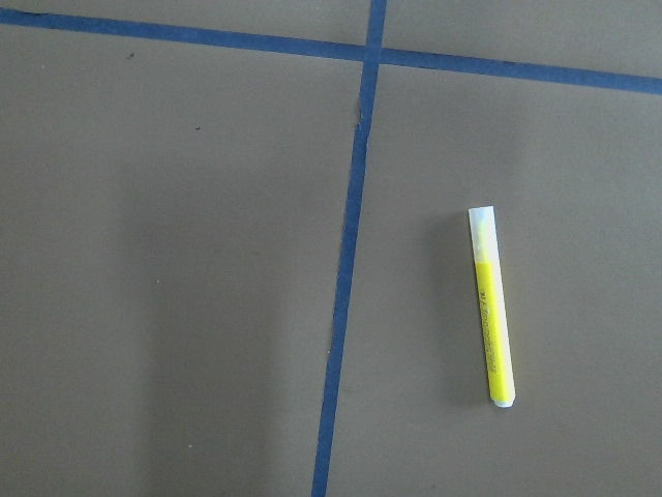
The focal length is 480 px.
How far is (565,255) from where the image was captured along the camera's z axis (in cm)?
31.9

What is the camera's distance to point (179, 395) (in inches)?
13.05

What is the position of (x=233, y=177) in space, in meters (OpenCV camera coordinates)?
(-0.067, -0.047, 0.321)

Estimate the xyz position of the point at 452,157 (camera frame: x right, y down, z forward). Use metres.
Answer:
(0.080, -0.059, 0.317)

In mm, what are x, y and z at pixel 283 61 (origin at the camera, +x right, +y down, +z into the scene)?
(-32, -122, 316)

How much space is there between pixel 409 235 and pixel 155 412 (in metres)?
0.214

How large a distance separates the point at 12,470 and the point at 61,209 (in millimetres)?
190

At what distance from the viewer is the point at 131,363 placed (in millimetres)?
331

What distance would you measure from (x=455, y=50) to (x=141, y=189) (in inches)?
9.00

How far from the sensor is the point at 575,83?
0.312 meters

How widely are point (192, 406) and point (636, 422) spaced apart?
305mm

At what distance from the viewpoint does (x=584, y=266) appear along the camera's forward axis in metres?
0.319

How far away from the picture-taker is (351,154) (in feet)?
1.045

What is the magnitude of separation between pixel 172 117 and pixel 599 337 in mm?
323

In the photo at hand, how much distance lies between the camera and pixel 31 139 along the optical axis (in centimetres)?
32.3

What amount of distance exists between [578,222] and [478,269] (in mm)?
74

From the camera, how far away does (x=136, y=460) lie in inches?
13.20

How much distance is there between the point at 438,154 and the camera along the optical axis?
317 mm
